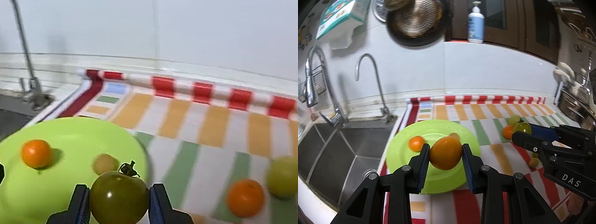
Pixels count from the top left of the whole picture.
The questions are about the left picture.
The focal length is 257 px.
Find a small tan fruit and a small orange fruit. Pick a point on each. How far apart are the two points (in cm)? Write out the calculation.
Small tan fruit: at (103, 162), depth ≈ 29.2 cm
Small orange fruit: at (36, 152), depth ≈ 30.5 cm
Gap in the image plane ≈ 8.5 cm
Depth gap = 30.5 − 29.2 = 1.3 cm
Distance = √(gap in the image plane² + depth gap²) = √(8.5² + 1.3²) = 8.6 cm
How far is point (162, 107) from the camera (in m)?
0.432
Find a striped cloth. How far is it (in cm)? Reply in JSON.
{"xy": [198, 135], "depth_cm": 35.9}
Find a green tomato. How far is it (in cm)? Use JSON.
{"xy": [119, 198], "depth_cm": 11.0}
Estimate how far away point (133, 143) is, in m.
0.327
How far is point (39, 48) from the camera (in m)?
0.551
